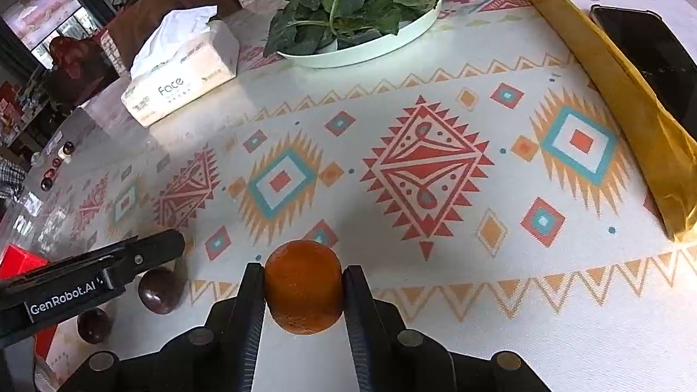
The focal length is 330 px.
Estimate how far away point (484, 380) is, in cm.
6.3
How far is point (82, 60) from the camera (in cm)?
287.3
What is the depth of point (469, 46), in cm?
21.1
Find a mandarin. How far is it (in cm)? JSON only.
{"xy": [303, 293], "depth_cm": 10.6}
